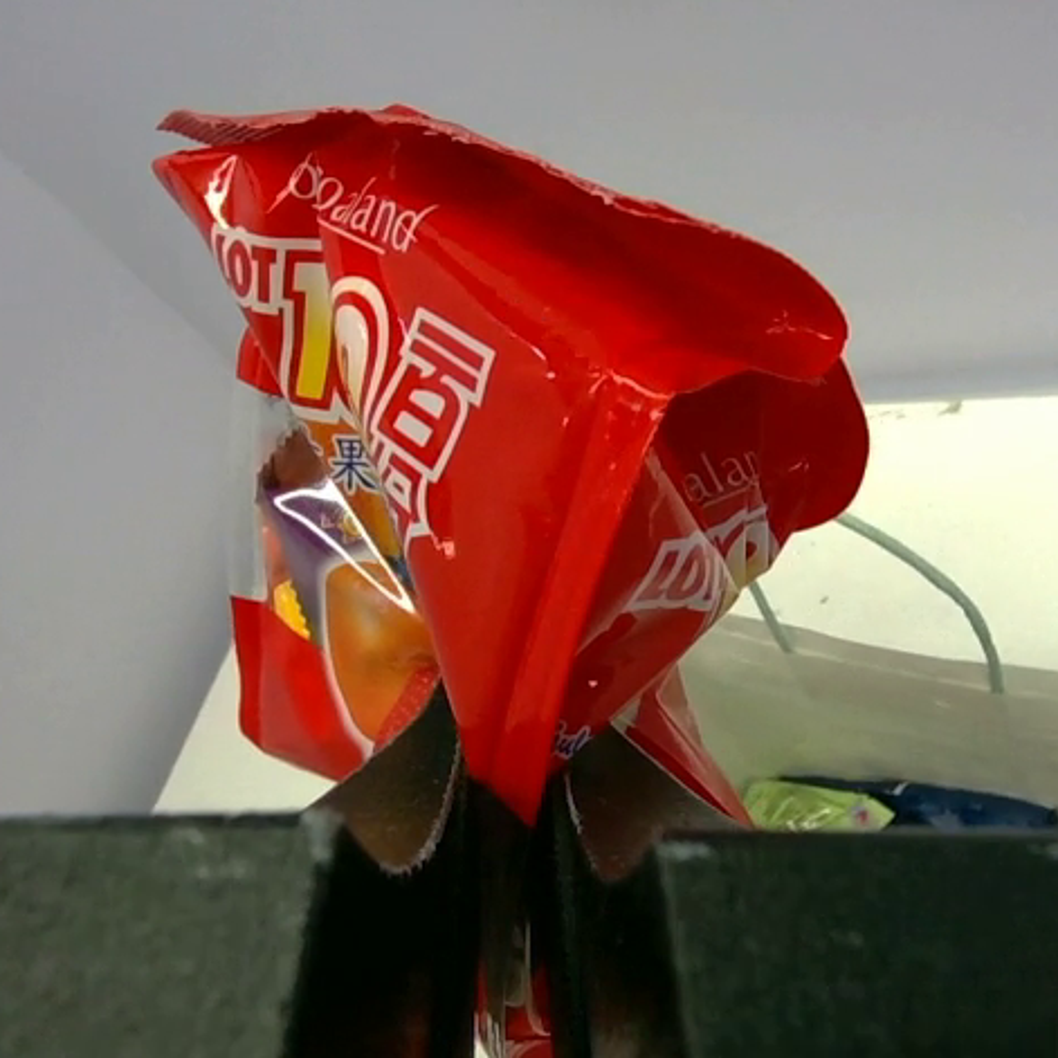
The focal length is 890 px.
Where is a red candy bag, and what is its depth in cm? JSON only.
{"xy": [546, 407], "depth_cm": 8.4}
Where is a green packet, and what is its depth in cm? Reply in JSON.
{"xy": [782, 805], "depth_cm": 45.7}
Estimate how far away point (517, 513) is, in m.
0.087
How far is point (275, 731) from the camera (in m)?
0.191
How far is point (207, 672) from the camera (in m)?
0.940
